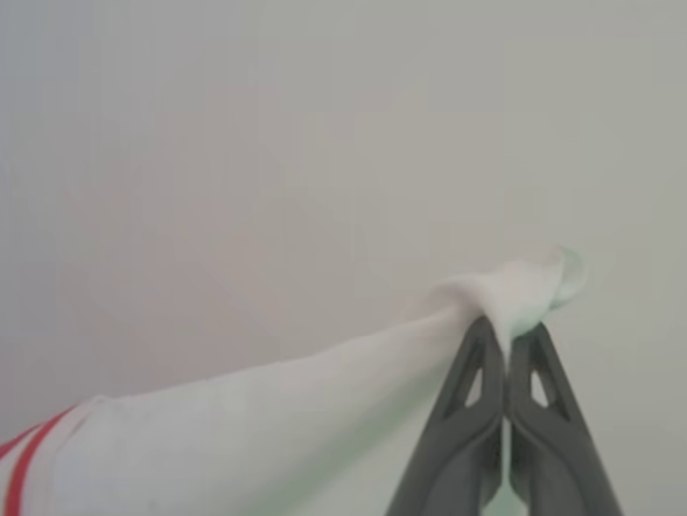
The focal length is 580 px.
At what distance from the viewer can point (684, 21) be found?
1.011 ft

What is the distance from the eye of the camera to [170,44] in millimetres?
425

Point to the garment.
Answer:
(201, 490)

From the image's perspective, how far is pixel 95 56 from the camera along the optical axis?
445mm

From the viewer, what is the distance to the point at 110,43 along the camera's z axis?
1.443 ft
